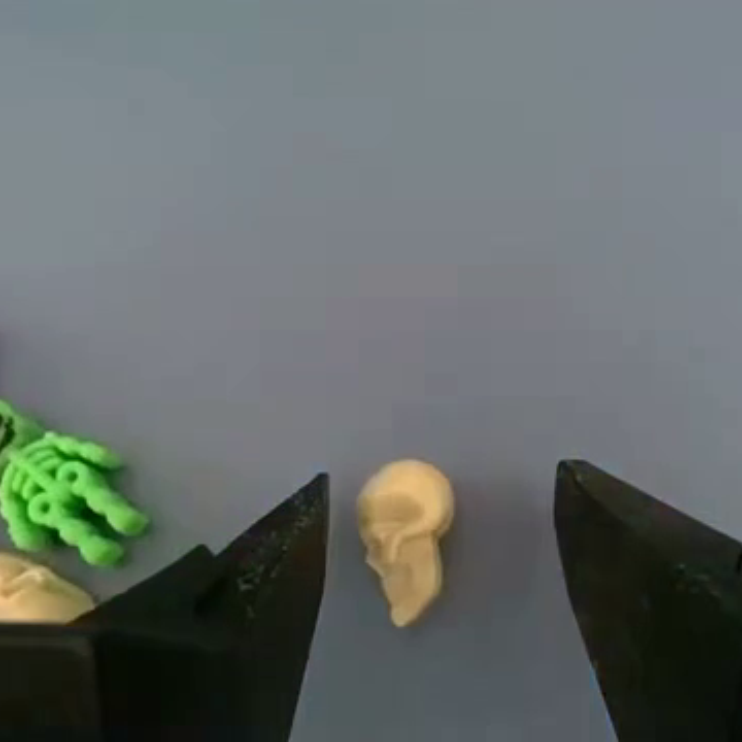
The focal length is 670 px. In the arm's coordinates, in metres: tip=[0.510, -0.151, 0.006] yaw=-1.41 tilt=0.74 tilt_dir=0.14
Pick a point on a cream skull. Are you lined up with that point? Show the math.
Cream skull: pixel (405, 528)
Spot straight below the gripper: (426, 493)
Error right in the image ~ -0.004 m
Error up in the image ~ -0.006 m
Image right, in the arm's axes = (cos(yaw), sin(yaw)) = (cos(-1.41), sin(-1.41)) = (0.160, -0.987)
Image up, in the arm's axes = (-sin(yaw), cos(yaw)) = (0.987, 0.160)
Move = error right * image right + error up * image up = -0.004 * (0.160, -0.987) + (-0.006) * (0.987, 0.160) = (-0.007, 0.003) m
New position = tip + move = (0.510, -0.151) + (-0.007, 0.003) = (0.503, -0.148) m
Distance to move = sqrt((-0.007)**2 + 0.003**2) = 0.008 m
Lined up (within 0.02 m)? 0.008 < 0.02, so yes
